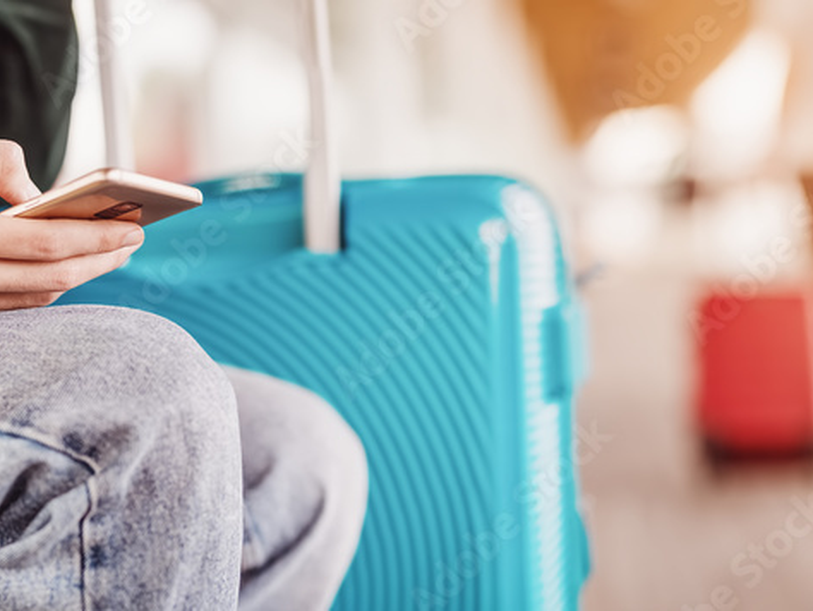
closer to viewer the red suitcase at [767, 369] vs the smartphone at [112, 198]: smartphone
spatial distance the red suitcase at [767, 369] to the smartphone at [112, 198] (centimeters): 262.0
